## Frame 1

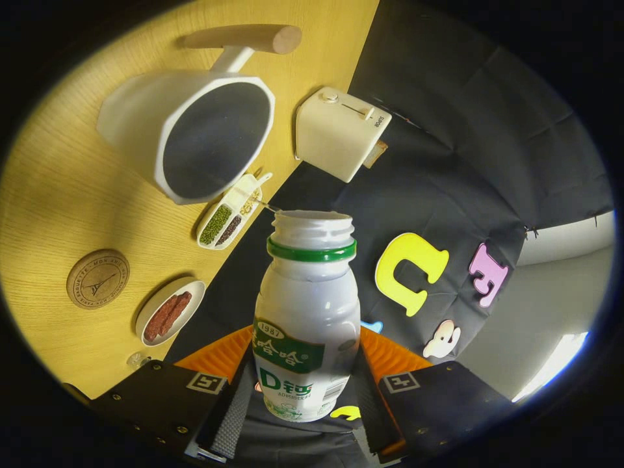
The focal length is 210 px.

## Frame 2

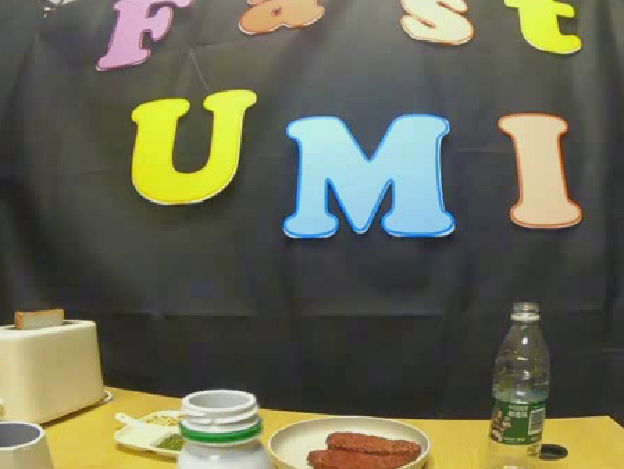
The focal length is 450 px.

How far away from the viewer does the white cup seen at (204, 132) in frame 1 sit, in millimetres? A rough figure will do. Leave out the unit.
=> 111
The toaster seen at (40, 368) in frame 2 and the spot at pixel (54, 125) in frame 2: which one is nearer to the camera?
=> toaster seen at (40, 368) in frame 2
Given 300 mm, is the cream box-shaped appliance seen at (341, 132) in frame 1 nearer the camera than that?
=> No.
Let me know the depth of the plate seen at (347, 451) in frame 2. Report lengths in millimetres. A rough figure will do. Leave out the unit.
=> 517
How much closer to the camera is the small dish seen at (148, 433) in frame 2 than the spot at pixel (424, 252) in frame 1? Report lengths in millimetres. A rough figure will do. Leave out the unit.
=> 274
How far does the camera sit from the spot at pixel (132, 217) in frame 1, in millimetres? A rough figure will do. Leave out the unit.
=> 169
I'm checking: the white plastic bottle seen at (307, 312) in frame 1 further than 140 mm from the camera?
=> No.
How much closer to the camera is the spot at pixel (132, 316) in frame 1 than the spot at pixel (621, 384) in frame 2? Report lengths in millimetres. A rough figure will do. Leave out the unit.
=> 509
